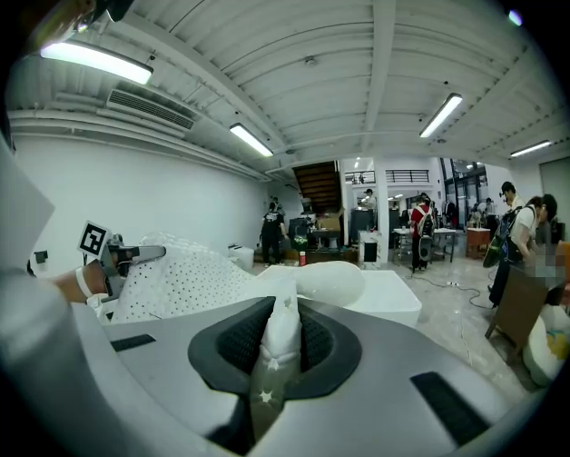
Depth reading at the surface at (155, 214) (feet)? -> 5.8 ft
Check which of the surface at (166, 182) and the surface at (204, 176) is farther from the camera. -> The surface at (204, 176)
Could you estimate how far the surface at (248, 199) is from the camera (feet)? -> 13.3 ft
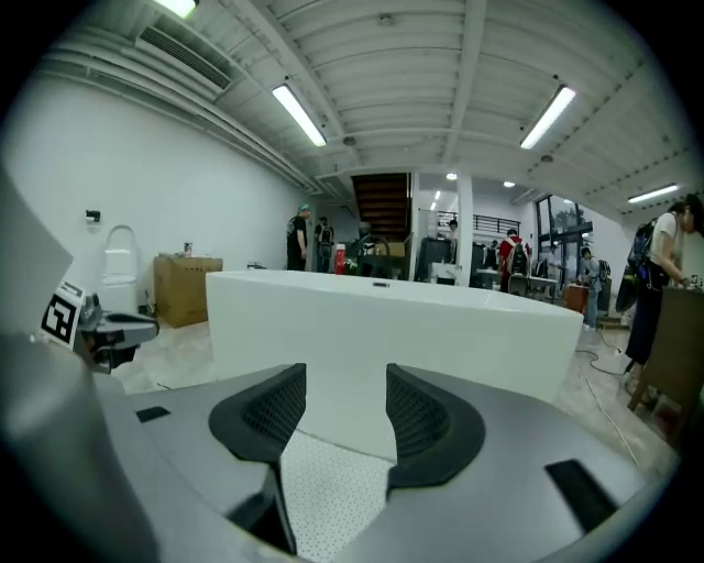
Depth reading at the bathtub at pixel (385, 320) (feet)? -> 1.3 ft
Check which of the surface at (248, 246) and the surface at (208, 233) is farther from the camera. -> The surface at (248, 246)
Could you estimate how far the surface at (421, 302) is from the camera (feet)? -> 1.2 ft
